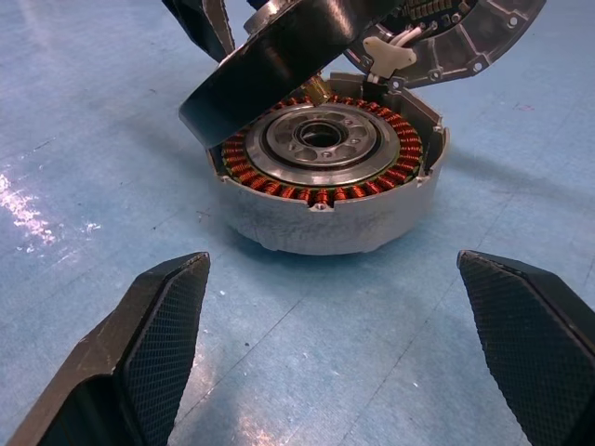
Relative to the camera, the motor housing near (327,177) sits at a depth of 13.0 centimetres.
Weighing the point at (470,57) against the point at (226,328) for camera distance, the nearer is the point at (226,328).
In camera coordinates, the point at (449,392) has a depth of 10.7 centimetres.
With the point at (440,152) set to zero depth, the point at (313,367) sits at -2.5 centimetres.
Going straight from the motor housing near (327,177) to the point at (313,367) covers 6.3 centimetres.
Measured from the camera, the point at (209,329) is 12.3 centimetres away.
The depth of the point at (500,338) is 8.3 centimetres.
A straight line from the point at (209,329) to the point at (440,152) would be 10.5 centimetres long.
